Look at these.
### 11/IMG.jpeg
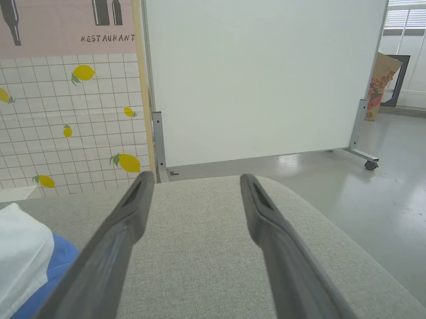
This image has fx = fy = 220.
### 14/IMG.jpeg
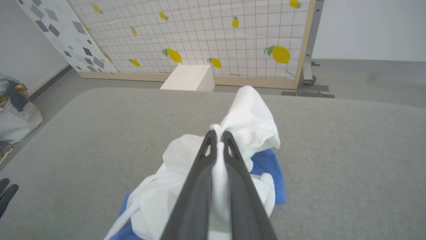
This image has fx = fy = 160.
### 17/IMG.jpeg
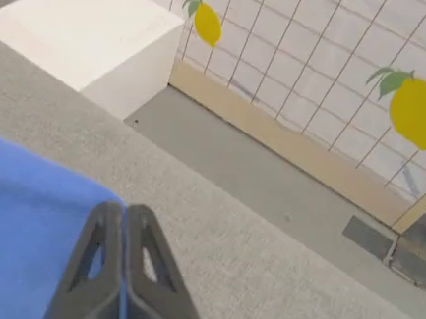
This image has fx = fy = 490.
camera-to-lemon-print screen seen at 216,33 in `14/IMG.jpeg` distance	77.1 cm.
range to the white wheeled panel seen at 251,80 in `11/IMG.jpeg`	104.2 cm.
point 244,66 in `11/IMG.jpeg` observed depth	100.8 cm.
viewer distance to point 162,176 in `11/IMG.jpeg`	106.3 cm.
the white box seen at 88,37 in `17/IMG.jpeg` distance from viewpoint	73.0 cm.
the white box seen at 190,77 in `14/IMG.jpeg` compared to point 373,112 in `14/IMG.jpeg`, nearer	Point 373,112 in `14/IMG.jpeg`.
